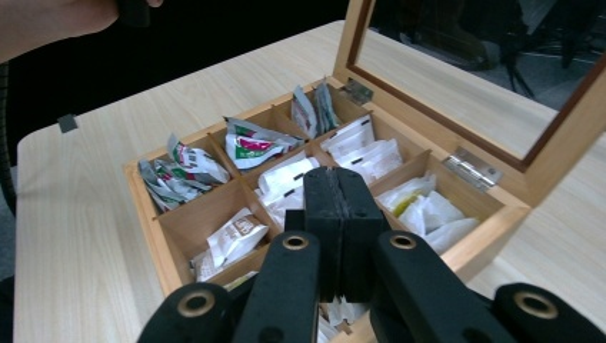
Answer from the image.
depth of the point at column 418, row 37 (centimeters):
26.4
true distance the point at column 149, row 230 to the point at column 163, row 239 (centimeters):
1.6
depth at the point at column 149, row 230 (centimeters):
22.2
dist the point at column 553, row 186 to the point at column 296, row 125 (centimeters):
19.7
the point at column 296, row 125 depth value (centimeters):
28.6
